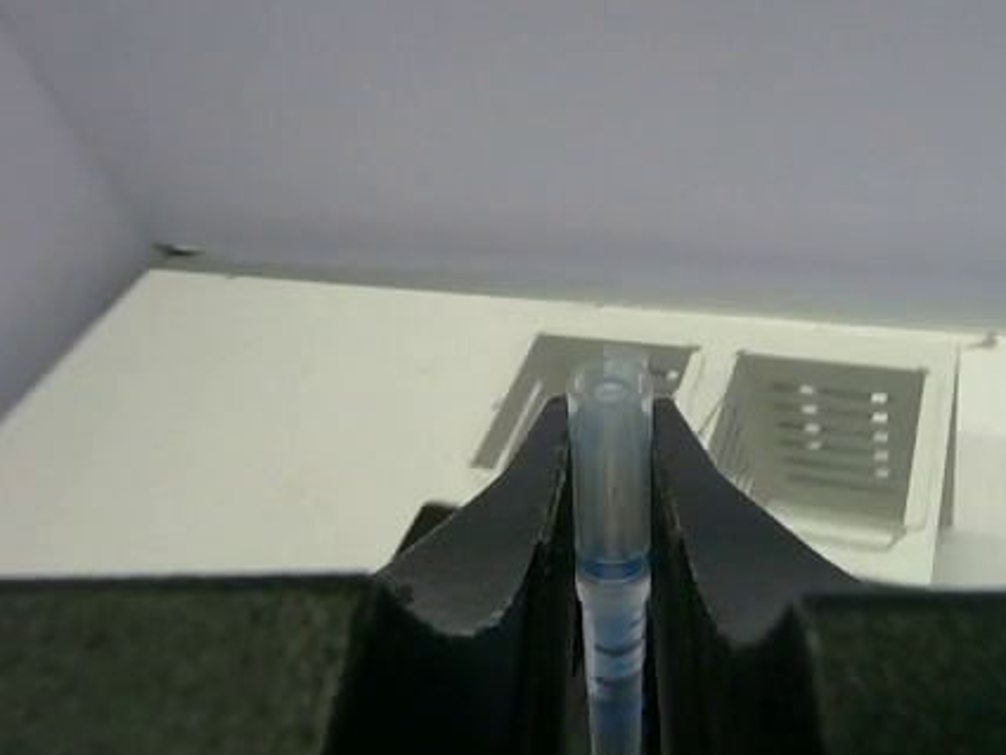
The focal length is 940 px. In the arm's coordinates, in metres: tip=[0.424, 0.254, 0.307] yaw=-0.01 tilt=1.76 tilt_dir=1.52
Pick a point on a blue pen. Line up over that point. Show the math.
Blue pen: at (609, 590)
Where the gripper would land: below the picture
Error right in the picture ≈ -0.002 m
Error up in the picture ≈ -0.032 m, after correcting for the viewing angle (in raw pixels, the point is above the landing spot)
Picture right, in the arm's axes = (cos(yaw), sin(yaw)) = (cos(-0.01), sin(-0.01)) = (1.000, -0.010)
Picture up, in the arm's axes = (-sin(yaw), cos(yaw)) = (0.010, 1.000)
Move = error right × picture right + error up × picture up = -0.002 × (1.000, -0.010) + (-0.032) × (0.010, 1.000) = (-0.002, -0.032) m
Target = tip + move = (0.424, 0.254) + (-0.002, -0.032) = (0.422, 0.222) m
Length of the move = √((-0.002)² + (-0.032)²) = 0.032 m
Already lined up (within 0.02 m)? 0.032 ≥ 0.02, so no
